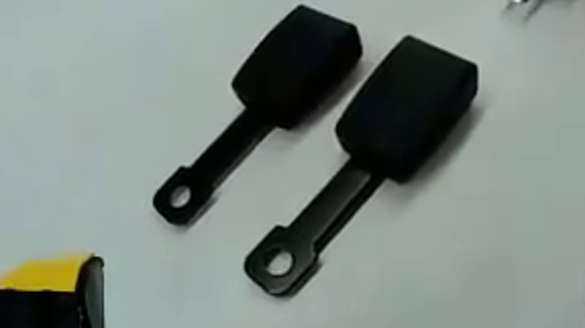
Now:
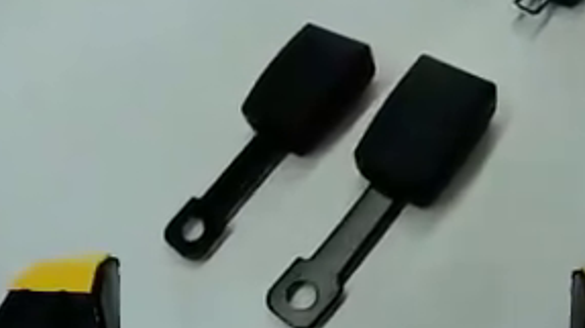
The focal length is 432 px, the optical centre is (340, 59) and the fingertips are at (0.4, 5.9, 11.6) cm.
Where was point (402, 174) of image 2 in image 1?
[382, 149]
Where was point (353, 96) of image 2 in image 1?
[340, 75]
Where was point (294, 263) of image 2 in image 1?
[272, 231]
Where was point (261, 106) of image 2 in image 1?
[251, 83]
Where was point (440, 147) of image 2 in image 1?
[420, 125]
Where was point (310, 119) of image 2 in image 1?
[298, 95]
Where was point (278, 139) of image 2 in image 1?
[265, 113]
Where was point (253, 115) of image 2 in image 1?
[243, 90]
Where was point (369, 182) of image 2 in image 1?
[350, 156]
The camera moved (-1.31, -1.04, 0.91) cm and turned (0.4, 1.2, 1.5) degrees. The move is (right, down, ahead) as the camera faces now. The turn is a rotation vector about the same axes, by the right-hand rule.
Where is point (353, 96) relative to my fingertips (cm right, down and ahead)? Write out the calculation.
Match in image 1: (340, 75)
Lens distortion: small
Without the rotation = (340, 75) rotated by (-0.4, -1.2, -1.5) degrees = (331, 78)
Disparity in x = 331 - 353 = -22 px
Pixels from centre = 331 - 340 = -9 px
Depth = (focal length × move right - pixels from centre × move ahead) / disparity = (432 × (-1.31) - (-9) × 0.91) / (-22) = (-565.92 - (-8.19)) / (-22) = -557.73 / (-22) = 25.4 cm
Right of the camera = (x - centre x) × depth / focal length = (353 - 340) × 25.4 / 432 = 0.8 cm
Down from the camera = (y - centre y) × depth / focal length = (96 - 59) × 25.4 / 432 = 2.2 cm
From the fingertips = (right, down, depth) - fingertips = (0.8, 2.2, 25.4) - (0.4, 5.9, 11.6) = (0.4, -3.7, 13.8) cm
Between the fingers? no
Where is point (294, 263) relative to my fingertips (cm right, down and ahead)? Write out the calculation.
Match in image 1: (272, 231)
Lens distortion: too large to triangulate
Depth by eye ≈ 19.4 cm
Right of the camera ≈ -2.2 cm
Down from the camera ≈ 10.0 cm
From the fingertips = (right, down, depth) - fingertips = (-2.2, 10.0, 19.4) - (0.4, 5.9, 11.6) = (-2.6, 4.1, 7.8) cm
Between the fingers? no
